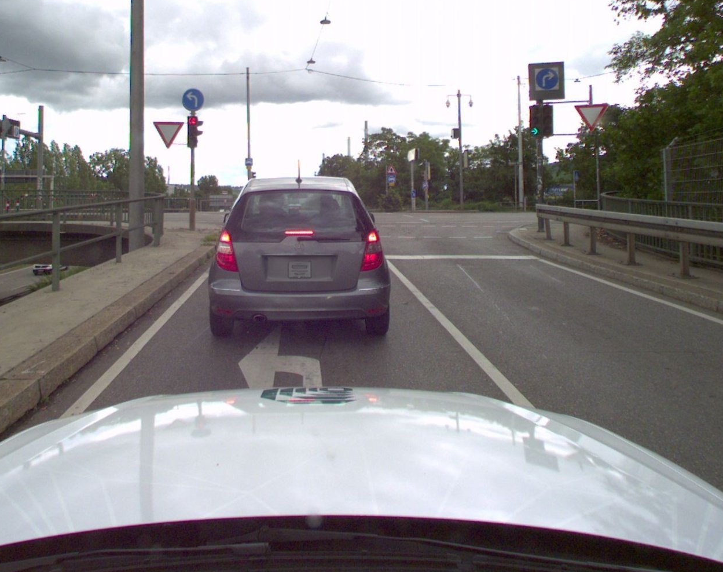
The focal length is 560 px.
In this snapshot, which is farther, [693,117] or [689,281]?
[693,117]

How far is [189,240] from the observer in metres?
12.5

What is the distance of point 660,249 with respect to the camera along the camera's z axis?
10.7 m

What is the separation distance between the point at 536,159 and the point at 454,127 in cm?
2259

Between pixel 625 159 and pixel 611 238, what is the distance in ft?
13.8

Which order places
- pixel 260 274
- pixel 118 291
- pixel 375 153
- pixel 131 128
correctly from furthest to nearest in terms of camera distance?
pixel 375 153 > pixel 131 128 > pixel 118 291 > pixel 260 274

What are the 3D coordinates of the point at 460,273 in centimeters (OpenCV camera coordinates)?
(156, -25, 950)

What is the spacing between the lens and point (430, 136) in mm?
60690

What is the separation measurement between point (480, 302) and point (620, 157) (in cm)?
1141

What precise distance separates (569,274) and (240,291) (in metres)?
6.28

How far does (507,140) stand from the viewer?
166 ft

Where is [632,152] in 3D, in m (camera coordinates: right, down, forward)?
(7.07, -3.53, 15.27)

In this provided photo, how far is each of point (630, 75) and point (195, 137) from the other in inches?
626

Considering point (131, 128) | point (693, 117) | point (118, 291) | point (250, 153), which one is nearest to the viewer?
point (118, 291)

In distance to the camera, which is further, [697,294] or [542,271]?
[542,271]

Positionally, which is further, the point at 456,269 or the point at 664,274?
the point at 456,269

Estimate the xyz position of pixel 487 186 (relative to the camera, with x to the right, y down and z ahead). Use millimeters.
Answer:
(11386, -9104, 52182)

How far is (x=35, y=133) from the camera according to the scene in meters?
37.3

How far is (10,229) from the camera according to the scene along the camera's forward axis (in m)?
15.7

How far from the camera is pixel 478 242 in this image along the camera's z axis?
47.4ft

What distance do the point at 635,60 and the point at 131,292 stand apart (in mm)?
20042

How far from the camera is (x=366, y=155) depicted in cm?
7373

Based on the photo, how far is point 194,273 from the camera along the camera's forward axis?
8.91 metres
